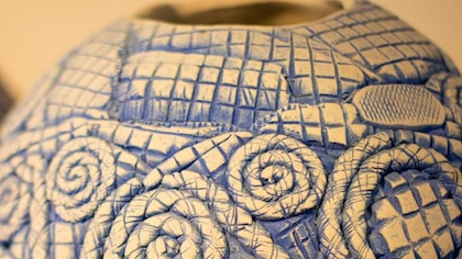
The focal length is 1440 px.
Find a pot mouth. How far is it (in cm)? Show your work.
Position in the image: (251, 10)
Endpoints: (134, 17), (354, 1)
Apparent span = √((354 - 134)² + (17 - 1)²) = 221 px
Physical span ≈ 11.2 cm
Depth = focal length × physical span / apparent span = 1440 × 11.2 / 221 = 73.0 cm
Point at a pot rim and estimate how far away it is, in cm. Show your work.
Position in the image: (243, 1)
Endpoints: (131, 17), (360, 1)
Apparent span = √((360 - 131)² + (17 - 1)²) = 230 px
Physical span ≈ 11.5 cm
Depth = focal length × physical span / apparent span = 1440 × 11.5 / 230 = 72.0 cm
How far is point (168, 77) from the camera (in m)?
0.638
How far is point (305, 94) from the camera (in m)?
0.625
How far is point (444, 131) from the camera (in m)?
0.630
